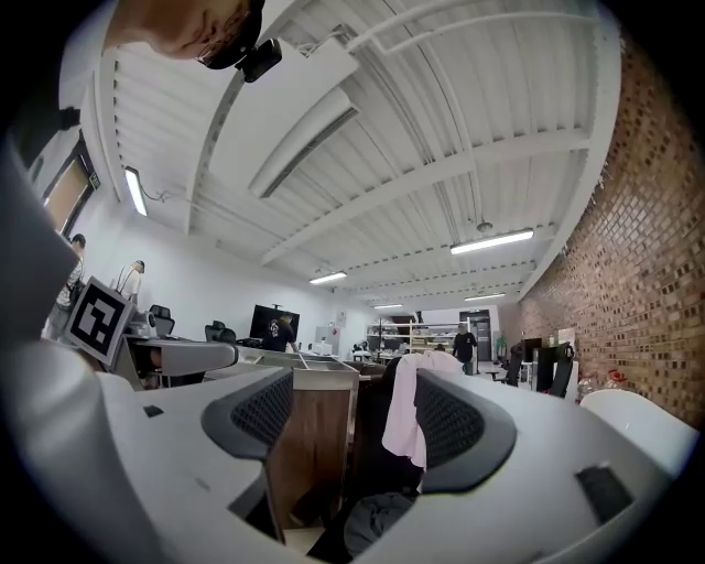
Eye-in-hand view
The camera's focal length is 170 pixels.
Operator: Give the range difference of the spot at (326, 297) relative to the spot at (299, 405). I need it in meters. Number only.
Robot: 4.96
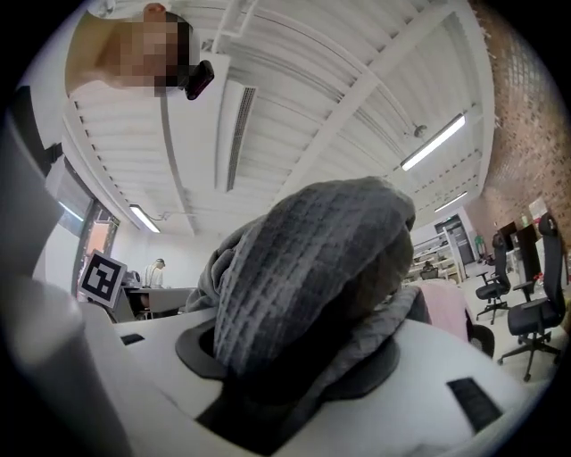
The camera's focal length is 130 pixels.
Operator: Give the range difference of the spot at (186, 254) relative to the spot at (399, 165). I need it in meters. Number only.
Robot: 1.24
